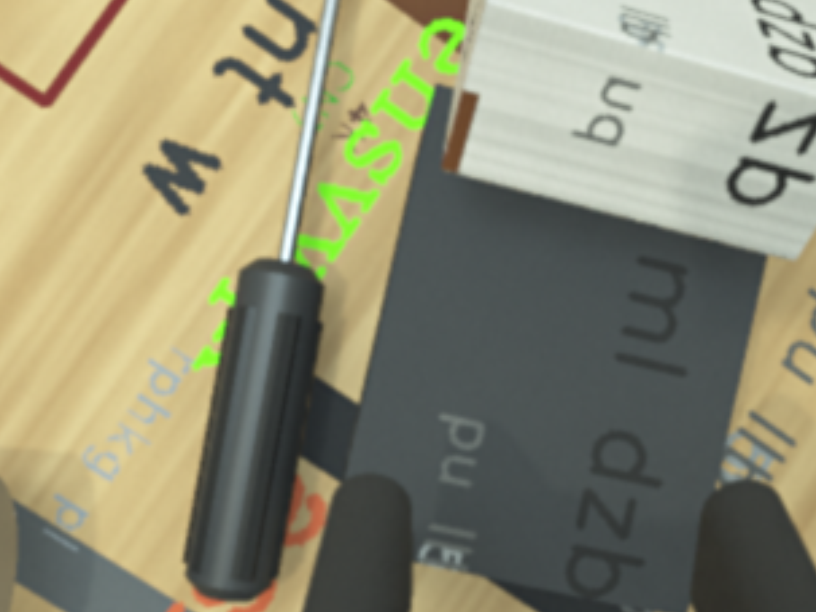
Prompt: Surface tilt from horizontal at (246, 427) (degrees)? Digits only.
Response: 8

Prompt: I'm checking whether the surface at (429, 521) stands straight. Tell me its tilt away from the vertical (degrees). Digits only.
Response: 90

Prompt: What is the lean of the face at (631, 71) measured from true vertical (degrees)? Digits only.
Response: 45

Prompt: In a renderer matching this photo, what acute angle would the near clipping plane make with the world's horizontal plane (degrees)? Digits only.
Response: 6

